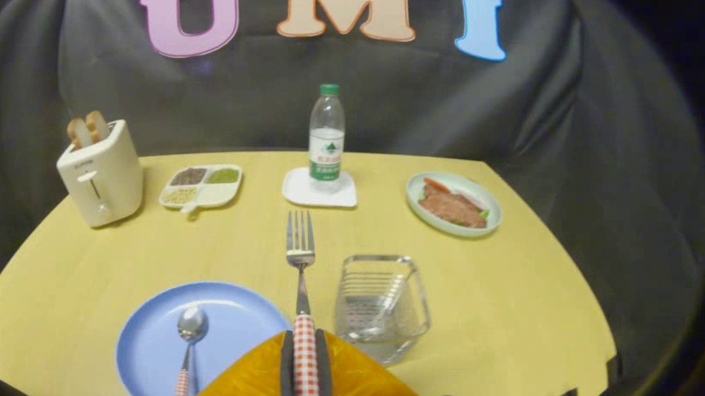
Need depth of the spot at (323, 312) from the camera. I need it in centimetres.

From where the picture was taken, the spot at (323, 312) is about 30.8cm away.

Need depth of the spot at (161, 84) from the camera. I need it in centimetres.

From where the picture was taken, the spot at (161, 84) is about 57.7cm away.

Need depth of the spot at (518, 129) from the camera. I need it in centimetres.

From where the picture was taken, the spot at (518, 129) is about 75.3cm away.

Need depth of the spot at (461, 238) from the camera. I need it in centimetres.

From where the picture was taken, the spot at (461, 238) is about 45.7cm away.

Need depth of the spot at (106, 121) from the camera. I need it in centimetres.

From where the picture was taken, the spot at (106, 121) is about 58.9cm away.

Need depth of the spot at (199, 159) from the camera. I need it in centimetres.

From where the picture was taken, the spot at (199, 159) is about 63.6cm away.

